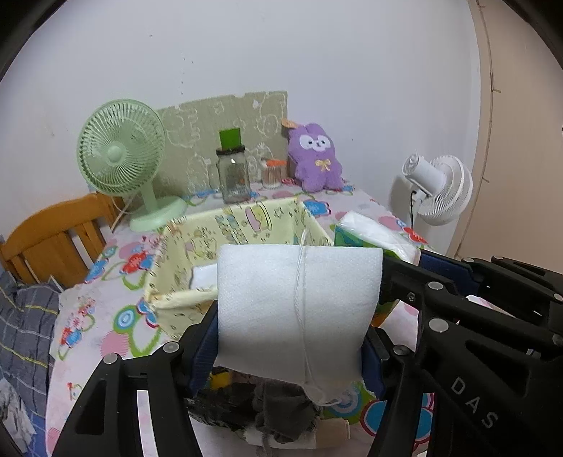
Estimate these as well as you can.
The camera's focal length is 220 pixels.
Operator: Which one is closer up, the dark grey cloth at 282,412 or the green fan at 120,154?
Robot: The closer one is the dark grey cloth.
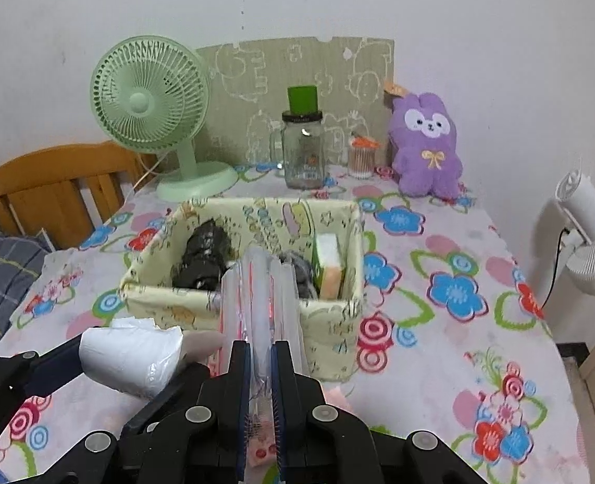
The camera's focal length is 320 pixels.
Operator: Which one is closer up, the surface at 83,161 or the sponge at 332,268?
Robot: The closer one is the sponge at 332,268.
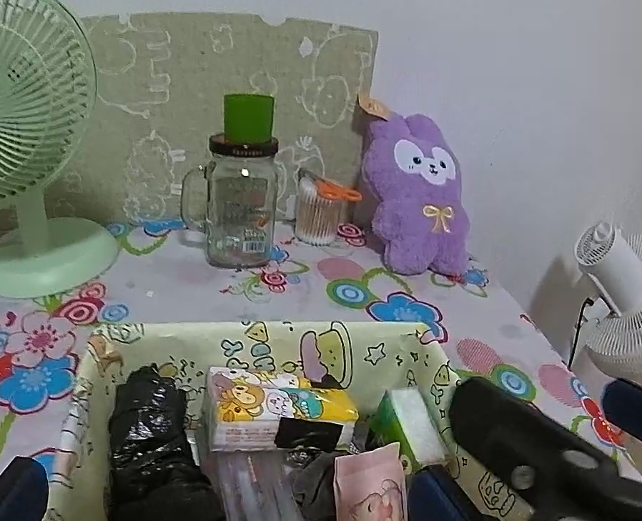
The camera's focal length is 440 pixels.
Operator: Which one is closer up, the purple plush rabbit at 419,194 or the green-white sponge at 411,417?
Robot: The closer one is the green-white sponge.
